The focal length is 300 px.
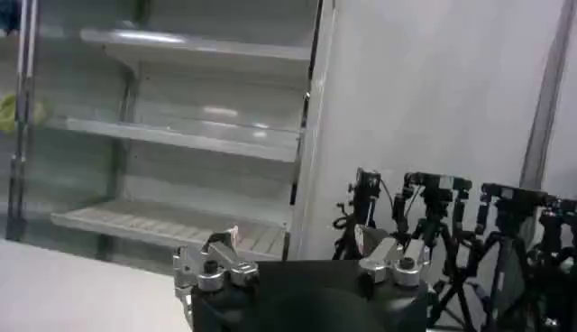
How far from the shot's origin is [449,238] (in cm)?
111.9

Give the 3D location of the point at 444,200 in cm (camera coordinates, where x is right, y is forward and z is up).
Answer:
(55.5, 108.0, -10.6)

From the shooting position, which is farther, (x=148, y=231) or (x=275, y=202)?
(x=275, y=202)

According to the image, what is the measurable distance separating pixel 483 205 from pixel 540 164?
488 millimetres

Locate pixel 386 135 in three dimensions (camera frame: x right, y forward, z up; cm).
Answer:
(47.0, 148.9, 17.9)

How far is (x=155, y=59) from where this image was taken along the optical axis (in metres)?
1.309

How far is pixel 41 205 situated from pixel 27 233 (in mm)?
106

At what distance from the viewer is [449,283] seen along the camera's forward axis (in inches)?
46.55

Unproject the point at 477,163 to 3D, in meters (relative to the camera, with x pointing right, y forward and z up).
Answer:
(0.918, 1.468, 0.039)

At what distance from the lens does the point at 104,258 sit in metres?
1.469

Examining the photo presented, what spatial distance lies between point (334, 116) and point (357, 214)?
1.911 ft

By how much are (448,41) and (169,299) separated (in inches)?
62.38

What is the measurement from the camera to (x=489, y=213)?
48.82 inches

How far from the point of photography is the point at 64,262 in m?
0.658

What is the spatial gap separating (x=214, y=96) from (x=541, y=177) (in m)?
1.630

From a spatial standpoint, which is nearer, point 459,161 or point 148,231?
point 148,231

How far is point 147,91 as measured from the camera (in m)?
1.465

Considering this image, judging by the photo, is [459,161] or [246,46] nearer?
[246,46]

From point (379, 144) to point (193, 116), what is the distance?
924mm

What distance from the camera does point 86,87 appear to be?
3.962 feet

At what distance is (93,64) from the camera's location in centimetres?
122.2
